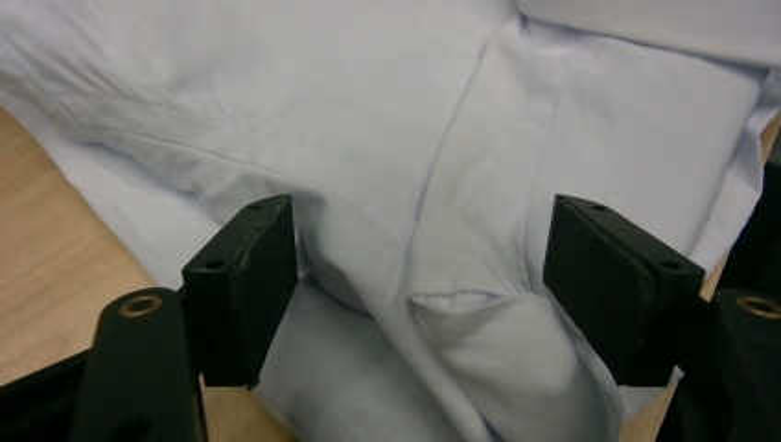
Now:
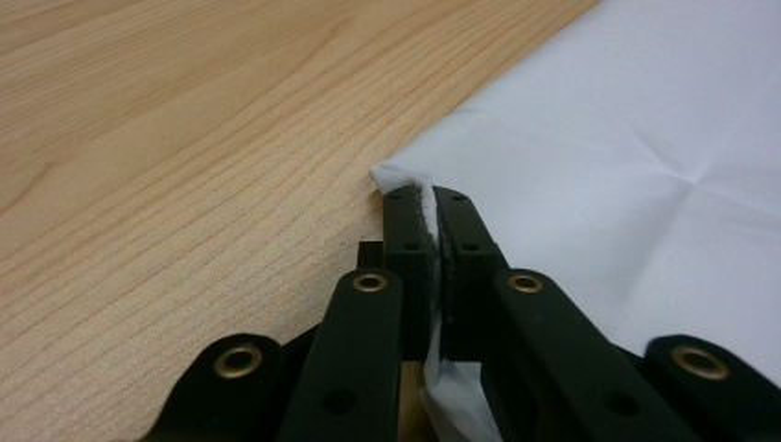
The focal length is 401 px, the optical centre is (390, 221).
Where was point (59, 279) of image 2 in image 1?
out of view
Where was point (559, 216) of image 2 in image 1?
out of view
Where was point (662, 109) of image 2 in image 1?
out of view
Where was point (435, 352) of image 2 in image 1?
moved
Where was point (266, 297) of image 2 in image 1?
out of view
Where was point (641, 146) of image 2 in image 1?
out of view
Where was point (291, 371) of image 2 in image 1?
on the gripper
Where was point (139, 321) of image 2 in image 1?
out of view
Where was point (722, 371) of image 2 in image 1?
on the gripper
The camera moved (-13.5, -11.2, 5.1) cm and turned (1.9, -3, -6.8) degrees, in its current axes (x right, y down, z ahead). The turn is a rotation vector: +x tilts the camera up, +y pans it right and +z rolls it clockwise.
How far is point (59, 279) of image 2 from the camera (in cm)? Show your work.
In image 1: out of view, so can't triangulate
Depth by eye: about 10.1 cm
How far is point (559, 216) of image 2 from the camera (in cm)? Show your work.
In image 1: out of view, so can't triangulate
Depth by eye: about 10.9 cm
